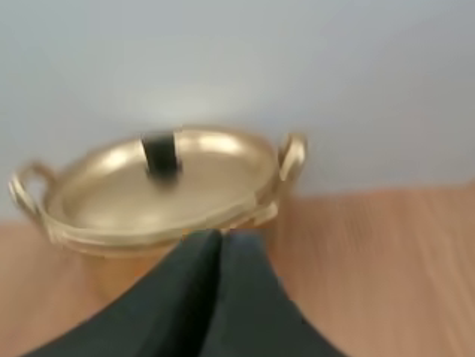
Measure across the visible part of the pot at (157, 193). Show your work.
Real size ≈ 16.7 cm
Edges: (46, 235), (296, 176)
Apparent size = √((296 - 46)² + (235 - 176)²) = 257 px
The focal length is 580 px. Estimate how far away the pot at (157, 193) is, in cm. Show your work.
Depth = focal length · real size / apparent size = 580 · 16.7 / 257 = 37.7 cm
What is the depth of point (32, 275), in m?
0.454
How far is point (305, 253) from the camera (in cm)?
43.8
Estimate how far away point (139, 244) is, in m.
0.346
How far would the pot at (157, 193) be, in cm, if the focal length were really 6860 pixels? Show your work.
Depth = focal length · real size / apparent size = 6860 · 16.7 / 257 = 445.8 cm
